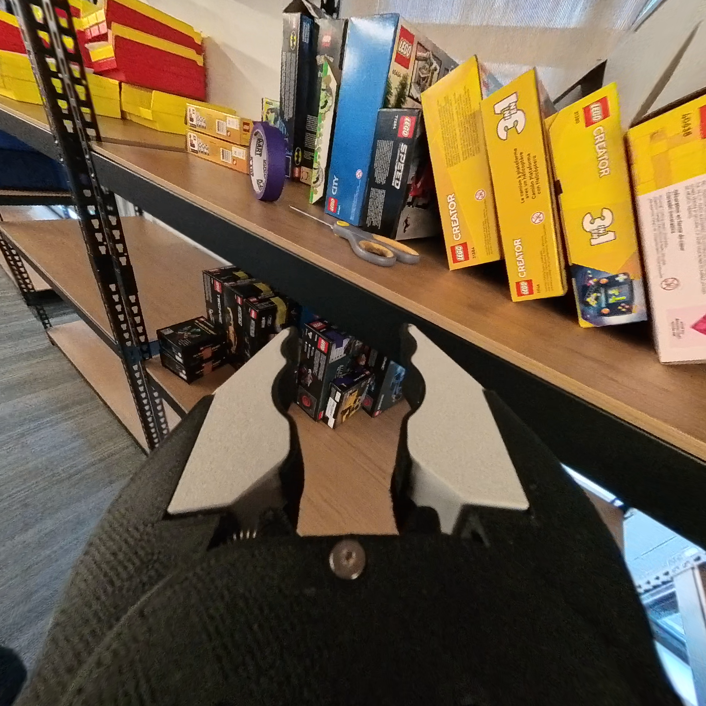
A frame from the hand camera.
### What is the distance between the camera and the grey-handled scissors @ (374, 248), in cm?
about 34.3 centimetres

### Report the point-to-point distance between the grey-handled scissors @ (374, 248) and point (569, 338). In cm, please.
about 21.4 centimetres

### At what distance from the camera does point (607, 286) appear, in cm?
about 26.6 centimetres

### Work out how far point (570, 127) is from the camera's viewpoint. In cm, please.
about 24.6 centimetres

### Which object, point (325, 70) or point (569, 338), has more distance to the camera?
point (325, 70)

### What's the range from the camera to point (106, 462), in cm?
about 124.8 centimetres

### Where along the depth axis is point (240, 182), counting from the camera, in cm?
about 53.6 centimetres

